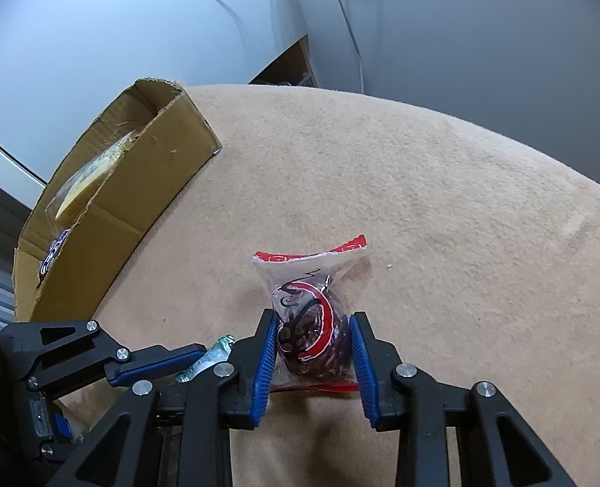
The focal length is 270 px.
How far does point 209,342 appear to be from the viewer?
0.15 meters

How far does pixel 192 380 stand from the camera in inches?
2.75

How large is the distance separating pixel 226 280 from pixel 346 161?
0.10 m

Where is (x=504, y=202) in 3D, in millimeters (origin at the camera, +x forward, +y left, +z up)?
(125, -119, 25)

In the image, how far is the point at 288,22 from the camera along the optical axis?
0.47 metres

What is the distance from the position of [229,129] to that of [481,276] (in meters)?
0.22

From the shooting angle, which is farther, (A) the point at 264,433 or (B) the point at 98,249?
(B) the point at 98,249

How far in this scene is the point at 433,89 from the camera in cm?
49.0

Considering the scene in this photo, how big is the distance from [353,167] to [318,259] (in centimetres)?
7.0

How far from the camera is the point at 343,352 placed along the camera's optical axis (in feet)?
0.34

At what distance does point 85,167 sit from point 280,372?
0.28 meters

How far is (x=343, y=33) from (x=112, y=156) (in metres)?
0.57

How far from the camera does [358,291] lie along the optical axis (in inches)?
5.25

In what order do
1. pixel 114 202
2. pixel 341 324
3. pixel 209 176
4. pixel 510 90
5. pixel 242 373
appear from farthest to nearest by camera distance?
1. pixel 510 90
2. pixel 209 176
3. pixel 114 202
4. pixel 341 324
5. pixel 242 373

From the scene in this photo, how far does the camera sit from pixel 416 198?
14.3 cm

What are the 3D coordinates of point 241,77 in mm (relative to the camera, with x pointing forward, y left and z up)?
(471, 122, 337)

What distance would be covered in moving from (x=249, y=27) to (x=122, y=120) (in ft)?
1.13

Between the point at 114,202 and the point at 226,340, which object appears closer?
the point at 226,340

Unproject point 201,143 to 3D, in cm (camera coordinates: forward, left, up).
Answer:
(19.5, 7.8, 7.9)

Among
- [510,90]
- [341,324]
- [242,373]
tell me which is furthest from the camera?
[510,90]

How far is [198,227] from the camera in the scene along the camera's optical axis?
7.18 inches

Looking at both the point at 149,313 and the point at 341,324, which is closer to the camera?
the point at 341,324

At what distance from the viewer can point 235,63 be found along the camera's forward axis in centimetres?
44.0
